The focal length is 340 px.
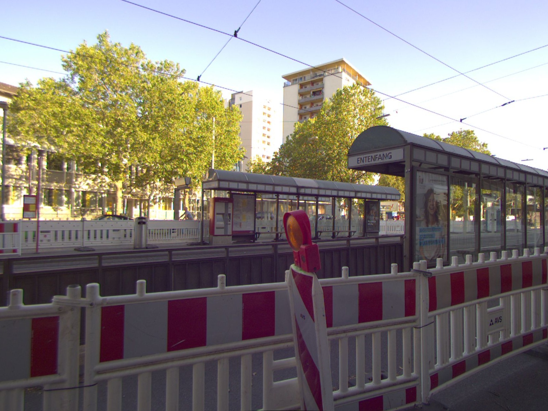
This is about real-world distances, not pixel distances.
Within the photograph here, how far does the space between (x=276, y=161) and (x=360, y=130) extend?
48.6 meters

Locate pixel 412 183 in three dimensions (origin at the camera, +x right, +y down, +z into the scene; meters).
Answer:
(2.60, -0.40, 6.22)

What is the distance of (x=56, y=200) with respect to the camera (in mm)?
37145

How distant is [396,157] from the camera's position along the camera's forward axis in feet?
21.2

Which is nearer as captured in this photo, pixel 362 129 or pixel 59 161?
pixel 362 129

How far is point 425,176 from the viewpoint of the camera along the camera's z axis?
258 inches

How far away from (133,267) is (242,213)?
7248 millimetres

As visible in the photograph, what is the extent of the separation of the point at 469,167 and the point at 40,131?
33.4 metres

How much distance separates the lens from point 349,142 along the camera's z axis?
7.39 m

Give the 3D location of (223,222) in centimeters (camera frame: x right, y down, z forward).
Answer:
(-214, 72, 1463)

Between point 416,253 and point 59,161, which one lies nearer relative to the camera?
point 416,253

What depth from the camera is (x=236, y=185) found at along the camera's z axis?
13798 millimetres

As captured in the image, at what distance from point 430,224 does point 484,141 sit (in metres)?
71.6

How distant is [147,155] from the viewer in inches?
1293

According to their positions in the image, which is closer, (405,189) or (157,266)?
(405,189)

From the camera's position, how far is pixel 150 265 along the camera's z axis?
360 inches

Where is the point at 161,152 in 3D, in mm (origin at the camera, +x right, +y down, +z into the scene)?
(-12181, -5585, 37410)

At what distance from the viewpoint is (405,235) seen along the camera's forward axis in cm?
629

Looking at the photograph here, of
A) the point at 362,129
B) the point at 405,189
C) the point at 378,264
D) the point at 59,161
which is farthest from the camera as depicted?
the point at 59,161

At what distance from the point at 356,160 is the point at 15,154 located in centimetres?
3783

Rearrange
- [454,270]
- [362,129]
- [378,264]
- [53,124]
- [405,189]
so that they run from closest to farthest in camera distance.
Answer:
[378,264], [405,189], [362,129], [454,270], [53,124]

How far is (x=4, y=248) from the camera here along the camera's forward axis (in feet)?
31.9

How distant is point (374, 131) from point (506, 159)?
5.22m
